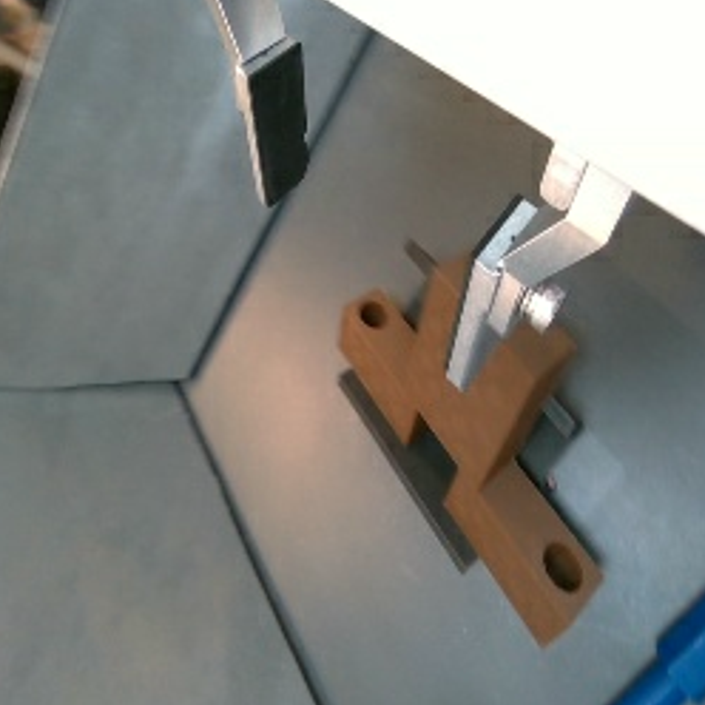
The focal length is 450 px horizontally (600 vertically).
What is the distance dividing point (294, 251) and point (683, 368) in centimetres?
27.6

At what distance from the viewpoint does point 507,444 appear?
0.21m

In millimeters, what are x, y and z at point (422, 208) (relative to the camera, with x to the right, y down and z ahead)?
(50, -77, 320)

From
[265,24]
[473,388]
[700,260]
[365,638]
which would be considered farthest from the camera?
[365,638]

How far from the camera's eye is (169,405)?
43.1 centimetres

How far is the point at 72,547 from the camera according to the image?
357mm

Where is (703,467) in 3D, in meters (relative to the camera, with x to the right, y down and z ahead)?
(0.175, 0.043, 0.223)

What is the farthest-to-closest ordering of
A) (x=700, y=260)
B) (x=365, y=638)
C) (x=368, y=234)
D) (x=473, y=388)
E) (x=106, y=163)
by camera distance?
1. (x=106, y=163)
2. (x=368, y=234)
3. (x=365, y=638)
4. (x=700, y=260)
5. (x=473, y=388)

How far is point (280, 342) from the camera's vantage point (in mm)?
379

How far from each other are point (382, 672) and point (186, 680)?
144 millimetres

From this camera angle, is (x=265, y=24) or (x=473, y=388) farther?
(x=473, y=388)

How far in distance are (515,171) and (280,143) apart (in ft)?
0.62

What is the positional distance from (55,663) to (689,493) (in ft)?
1.36

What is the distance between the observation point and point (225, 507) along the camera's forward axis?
1.264 feet

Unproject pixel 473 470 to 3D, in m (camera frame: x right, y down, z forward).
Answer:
(0.062, 0.046, 0.229)

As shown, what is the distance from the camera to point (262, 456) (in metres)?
0.38

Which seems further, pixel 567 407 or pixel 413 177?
pixel 413 177

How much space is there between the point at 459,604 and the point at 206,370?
27.6cm

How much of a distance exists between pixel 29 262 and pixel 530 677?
0.46 metres

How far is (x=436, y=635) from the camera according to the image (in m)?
0.28

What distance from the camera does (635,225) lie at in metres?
0.25

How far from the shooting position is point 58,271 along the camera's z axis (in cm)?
39.5

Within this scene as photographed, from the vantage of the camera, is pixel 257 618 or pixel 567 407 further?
pixel 257 618
